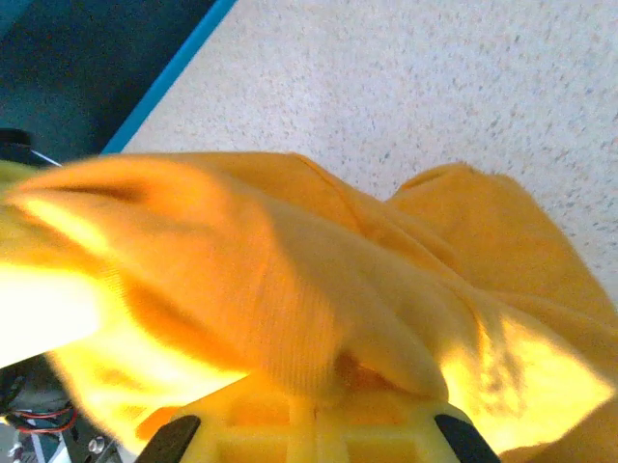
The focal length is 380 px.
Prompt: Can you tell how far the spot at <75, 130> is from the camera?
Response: 56.2 cm.

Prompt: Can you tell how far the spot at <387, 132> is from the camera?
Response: 33.4 cm.

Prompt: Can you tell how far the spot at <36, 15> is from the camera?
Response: 48.0 cm.

